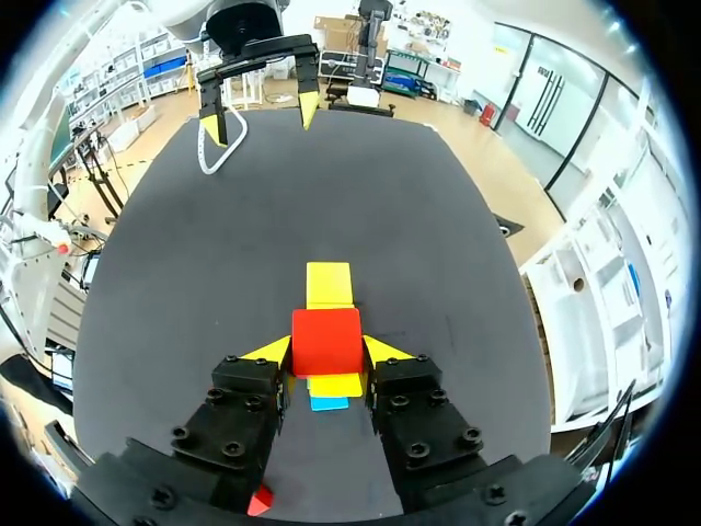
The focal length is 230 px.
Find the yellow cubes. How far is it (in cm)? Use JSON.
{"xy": [330, 283], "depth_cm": 15.4}
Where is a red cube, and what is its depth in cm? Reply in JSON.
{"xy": [326, 341], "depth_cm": 9.8}
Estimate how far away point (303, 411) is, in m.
0.176
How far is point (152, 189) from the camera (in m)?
0.301
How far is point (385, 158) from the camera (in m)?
0.402
